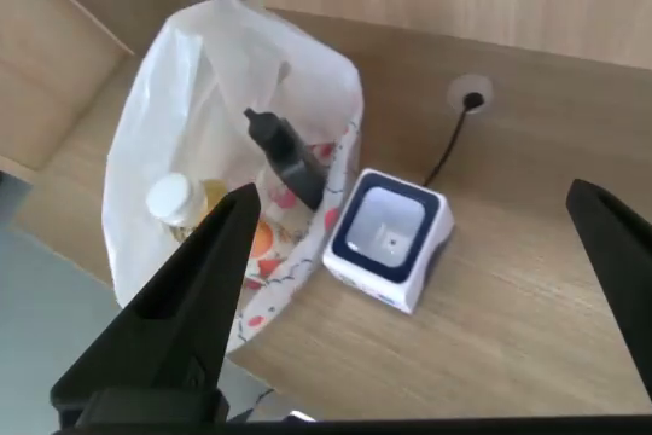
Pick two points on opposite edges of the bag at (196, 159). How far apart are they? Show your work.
True size: about 21.0 cm
Edge pixels: (119, 127), (336, 217)
Apparent size = sqrt((336 - 119)^2 + (217 - 127)^2) = 235 px
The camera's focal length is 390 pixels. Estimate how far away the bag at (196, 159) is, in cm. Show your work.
Depth = focal length * true size / apparent size = 390 * 21.0 / 235 = 34.9 cm
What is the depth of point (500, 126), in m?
0.449
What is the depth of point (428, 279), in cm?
39.4
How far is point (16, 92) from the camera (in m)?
0.574
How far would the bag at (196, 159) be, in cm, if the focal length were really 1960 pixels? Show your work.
Depth = focal length * true size / apparent size = 1960 * 21.0 / 235 = 175.1 cm
